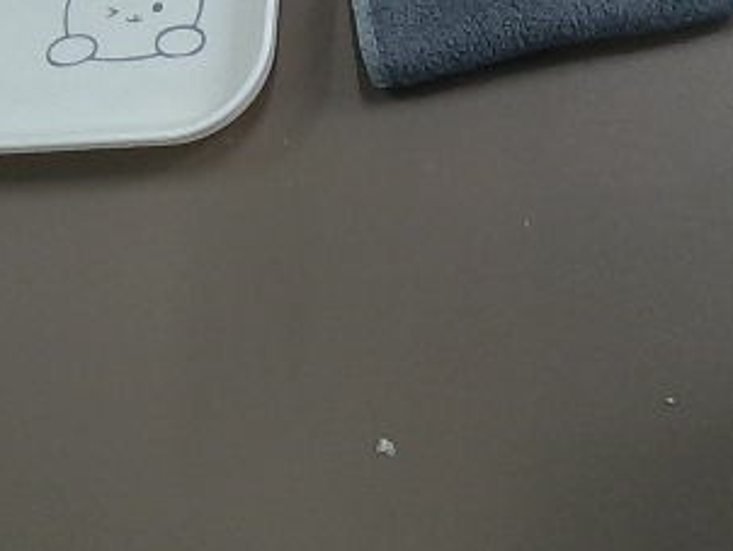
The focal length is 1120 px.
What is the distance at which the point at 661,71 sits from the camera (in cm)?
34.2

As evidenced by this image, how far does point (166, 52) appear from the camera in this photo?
0.393 m

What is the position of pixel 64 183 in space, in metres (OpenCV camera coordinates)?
(-0.103, -0.032, 0.392)

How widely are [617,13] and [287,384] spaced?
153 millimetres

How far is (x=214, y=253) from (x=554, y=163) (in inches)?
4.46

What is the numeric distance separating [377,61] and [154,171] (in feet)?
0.282

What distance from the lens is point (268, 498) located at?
13.41 inches

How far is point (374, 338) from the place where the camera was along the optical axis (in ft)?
1.132

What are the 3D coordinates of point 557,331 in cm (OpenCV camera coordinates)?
(5.6, 1.7, 32.9)

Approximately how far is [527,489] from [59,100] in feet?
0.693

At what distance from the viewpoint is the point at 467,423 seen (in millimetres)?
330

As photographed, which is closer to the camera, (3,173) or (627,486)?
(627,486)

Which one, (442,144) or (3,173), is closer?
(442,144)

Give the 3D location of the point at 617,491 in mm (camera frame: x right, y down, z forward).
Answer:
(70, 60, 312)

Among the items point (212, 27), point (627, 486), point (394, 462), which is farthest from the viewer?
point (212, 27)

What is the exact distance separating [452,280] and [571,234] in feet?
0.128

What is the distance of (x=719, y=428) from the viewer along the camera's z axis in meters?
0.309

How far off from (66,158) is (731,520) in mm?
247

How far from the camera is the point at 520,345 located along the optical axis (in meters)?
0.331

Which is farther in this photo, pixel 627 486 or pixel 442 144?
pixel 442 144

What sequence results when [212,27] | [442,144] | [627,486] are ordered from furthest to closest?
1. [212,27]
2. [442,144]
3. [627,486]

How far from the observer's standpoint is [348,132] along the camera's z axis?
36.7 centimetres

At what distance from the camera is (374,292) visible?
0.349 metres
